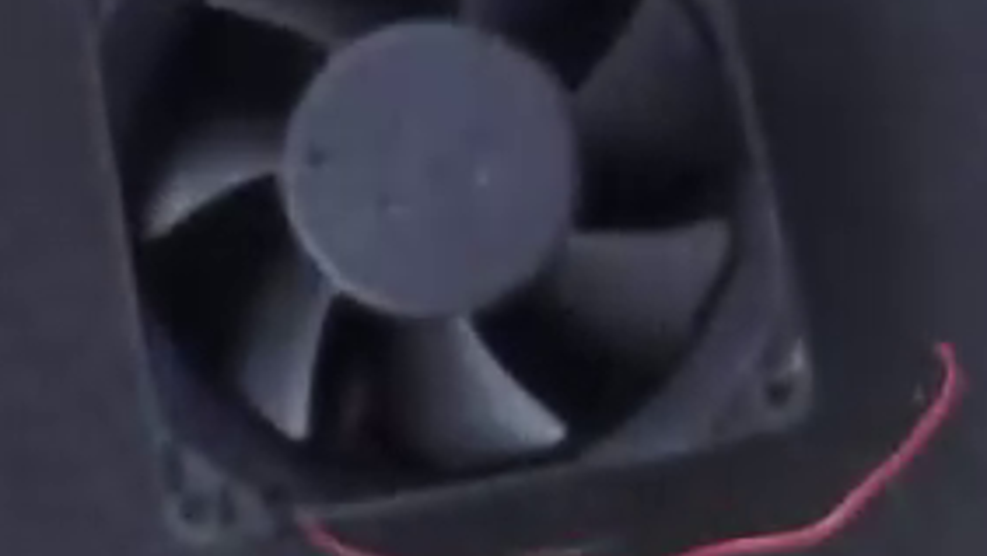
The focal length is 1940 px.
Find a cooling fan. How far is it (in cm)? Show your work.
Pixel: (456, 253)
Edge pixels: (126, 254), (752, 118)
Size in pixels = sqrt((752 - 126)**2 + (254 - 118)**2) = 641 px
Physical size ~ 9.2 cm
Distance from the camera = focal length * physical size / size in pixels = 1940 * 9.2 / 641 = 27.8 cm
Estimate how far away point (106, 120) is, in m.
0.28
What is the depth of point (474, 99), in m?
0.27
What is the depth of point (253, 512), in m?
0.27
